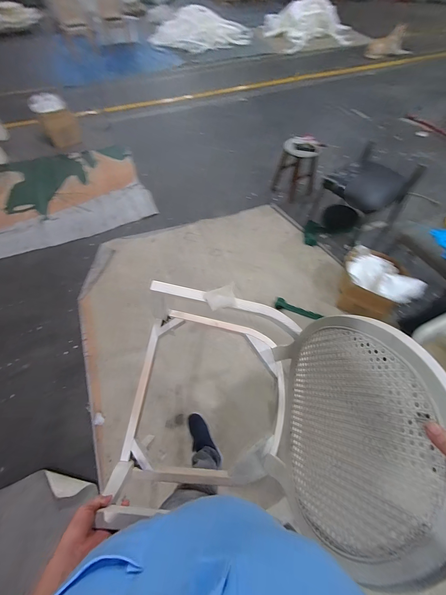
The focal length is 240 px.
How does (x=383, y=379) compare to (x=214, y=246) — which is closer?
(x=383, y=379)

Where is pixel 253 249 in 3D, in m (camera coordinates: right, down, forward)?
(0.259, -0.408, 2.061)

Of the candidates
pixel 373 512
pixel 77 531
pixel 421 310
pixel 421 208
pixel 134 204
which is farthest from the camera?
pixel 134 204

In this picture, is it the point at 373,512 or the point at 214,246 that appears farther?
the point at 214,246

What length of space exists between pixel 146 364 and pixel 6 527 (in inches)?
46.45

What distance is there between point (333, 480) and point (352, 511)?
0.057 meters

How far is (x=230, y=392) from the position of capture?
4.742 feet

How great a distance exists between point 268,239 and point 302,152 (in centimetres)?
77.6

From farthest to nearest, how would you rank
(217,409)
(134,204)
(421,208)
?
(134,204) > (421,208) > (217,409)

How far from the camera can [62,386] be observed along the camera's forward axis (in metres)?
1.477

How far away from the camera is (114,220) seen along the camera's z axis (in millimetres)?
2167

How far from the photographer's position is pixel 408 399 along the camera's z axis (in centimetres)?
38.7

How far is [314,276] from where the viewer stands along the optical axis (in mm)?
1900

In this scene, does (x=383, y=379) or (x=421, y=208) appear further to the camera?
(x=421, y=208)

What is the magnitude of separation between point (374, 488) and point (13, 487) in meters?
1.649

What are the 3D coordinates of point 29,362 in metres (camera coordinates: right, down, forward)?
(-1.245, 0.416, 1.560)

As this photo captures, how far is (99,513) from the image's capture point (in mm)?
519

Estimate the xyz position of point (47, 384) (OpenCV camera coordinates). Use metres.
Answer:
(-1.071, 0.531, 1.481)

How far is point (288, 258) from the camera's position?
1977 mm

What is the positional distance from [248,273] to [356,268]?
768 mm

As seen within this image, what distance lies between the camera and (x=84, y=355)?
156.6cm

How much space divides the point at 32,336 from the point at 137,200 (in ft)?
4.539

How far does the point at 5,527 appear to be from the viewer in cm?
113.6
